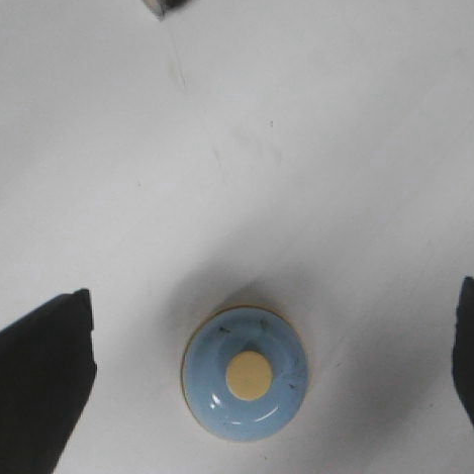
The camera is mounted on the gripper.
the bell at (247, 372) real width (metres) = 0.058
the bell at (247, 372) camera distance (metres) = 0.216
